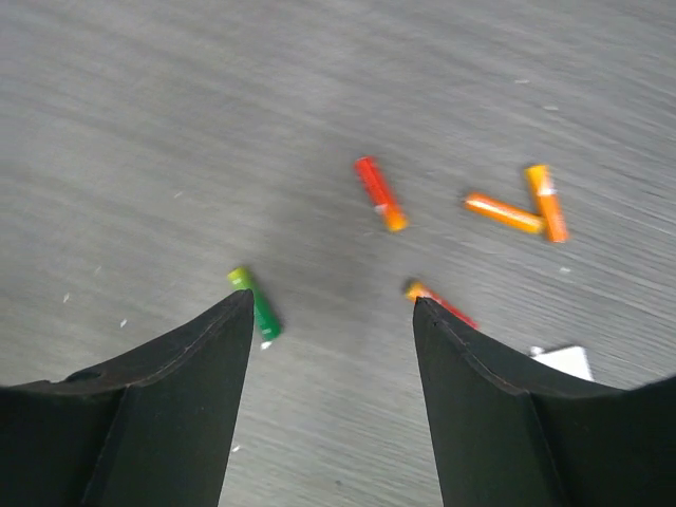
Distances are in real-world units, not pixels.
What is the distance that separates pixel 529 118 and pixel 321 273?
143 mm

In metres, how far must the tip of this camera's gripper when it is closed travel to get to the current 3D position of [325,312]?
0.082

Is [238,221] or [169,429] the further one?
[238,221]

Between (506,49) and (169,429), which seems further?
(506,49)

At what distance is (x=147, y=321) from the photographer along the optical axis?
229mm

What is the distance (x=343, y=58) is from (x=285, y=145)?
57 mm

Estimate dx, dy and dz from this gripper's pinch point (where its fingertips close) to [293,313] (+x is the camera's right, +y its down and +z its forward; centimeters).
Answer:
(-2.3, 1.5, 8.0)

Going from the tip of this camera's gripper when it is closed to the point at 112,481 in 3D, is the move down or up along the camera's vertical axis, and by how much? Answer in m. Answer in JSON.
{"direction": "down", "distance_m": 0.017}

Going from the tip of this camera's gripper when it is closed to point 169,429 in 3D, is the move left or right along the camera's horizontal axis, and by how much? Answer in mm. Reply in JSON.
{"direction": "left", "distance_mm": 29}

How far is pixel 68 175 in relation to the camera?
225 mm

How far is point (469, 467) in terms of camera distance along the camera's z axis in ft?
0.279

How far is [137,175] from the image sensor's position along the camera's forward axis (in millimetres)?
226

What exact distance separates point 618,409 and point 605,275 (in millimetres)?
221

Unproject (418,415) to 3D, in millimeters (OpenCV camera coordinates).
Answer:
(45, 92, 232)

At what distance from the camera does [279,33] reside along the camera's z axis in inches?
8.80

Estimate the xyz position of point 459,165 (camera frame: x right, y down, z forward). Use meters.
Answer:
(0.066, -0.048, 0.227)

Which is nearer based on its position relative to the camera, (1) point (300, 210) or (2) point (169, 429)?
(2) point (169, 429)

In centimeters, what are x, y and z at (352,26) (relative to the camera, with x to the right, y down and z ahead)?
(0.7, -12.3, 22.4)

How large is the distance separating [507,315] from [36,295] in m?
0.263

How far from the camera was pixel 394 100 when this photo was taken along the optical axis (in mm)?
226

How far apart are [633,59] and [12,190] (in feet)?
1.148

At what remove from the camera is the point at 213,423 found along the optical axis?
104 millimetres

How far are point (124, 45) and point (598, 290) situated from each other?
11.62 inches

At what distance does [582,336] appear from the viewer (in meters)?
0.232

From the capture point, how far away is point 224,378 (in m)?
0.112
